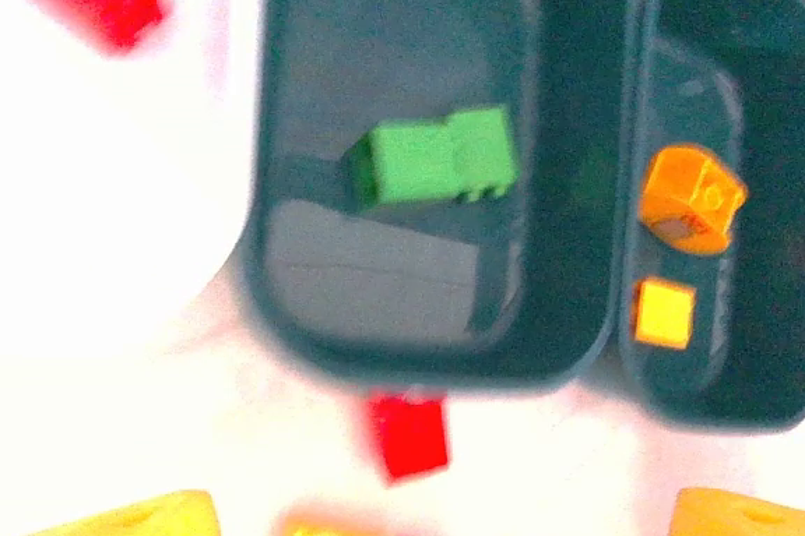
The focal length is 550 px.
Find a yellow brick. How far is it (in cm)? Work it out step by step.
Position in the image: (665, 303)
Opposite edges: (659, 345), (668, 283)
Apparent span = sqrt((668 - 659)^2 + (345 - 283)^2) = 63 px
Real span: about 3.4 cm
Distance = focal length * real span / apparent span = 550 * 3.4 / 63 = 29.7 cm
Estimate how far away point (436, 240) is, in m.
0.28
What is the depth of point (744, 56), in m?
0.34
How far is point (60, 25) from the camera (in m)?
0.21
